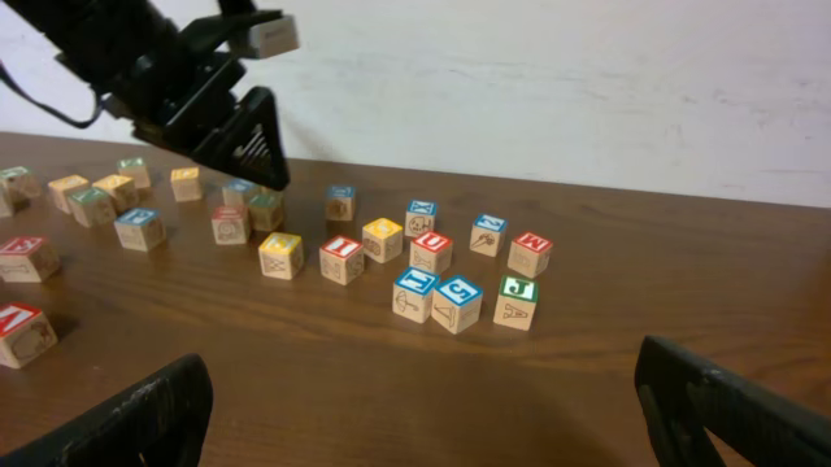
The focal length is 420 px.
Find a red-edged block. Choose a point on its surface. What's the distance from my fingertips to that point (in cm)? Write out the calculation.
Where the fingertips would meet: pixel (410, 386), depth ≈ 9.5 cm
Red-edged block: pixel (27, 335), depth ≈ 29.2 cm
Forward = object depth - fingertip depth = 29.2 - 9.5 = 19.7 cm
Right of the fingertips ≈ -26.8 cm
Down from the fingertips ≈ 3.8 cm
Distance = √(forward² + right² + down²) = √(19.7² + (-26.8)² + 3.8²) = 33.5 cm
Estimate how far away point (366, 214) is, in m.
0.503
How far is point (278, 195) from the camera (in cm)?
46.9
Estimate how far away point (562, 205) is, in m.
0.550
